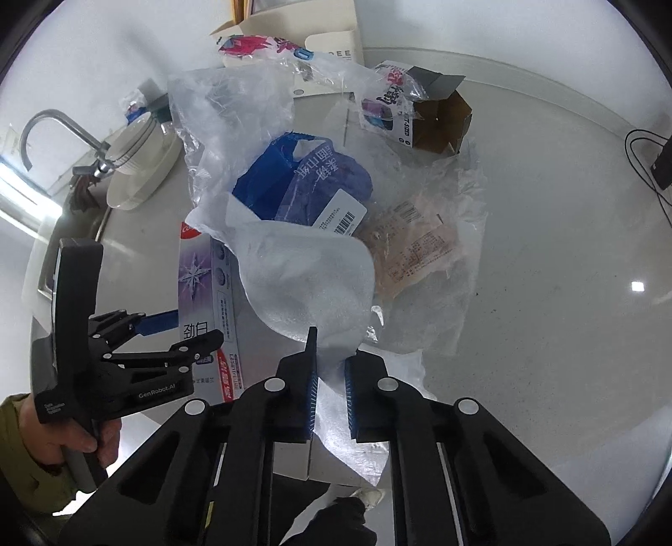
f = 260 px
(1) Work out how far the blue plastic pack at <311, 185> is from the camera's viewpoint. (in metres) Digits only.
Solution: 0.179
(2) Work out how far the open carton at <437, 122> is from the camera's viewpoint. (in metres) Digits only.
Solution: 0.217
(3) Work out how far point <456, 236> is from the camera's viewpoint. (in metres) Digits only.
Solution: 0.234
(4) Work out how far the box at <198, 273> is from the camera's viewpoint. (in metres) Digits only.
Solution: 0.230
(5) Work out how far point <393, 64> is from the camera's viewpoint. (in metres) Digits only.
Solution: 0.228
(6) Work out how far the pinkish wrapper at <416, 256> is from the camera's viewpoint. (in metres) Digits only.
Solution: 0.235
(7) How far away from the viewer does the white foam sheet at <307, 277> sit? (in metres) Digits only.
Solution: 0.113
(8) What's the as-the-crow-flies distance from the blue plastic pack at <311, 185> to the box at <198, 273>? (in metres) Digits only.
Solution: 0.143
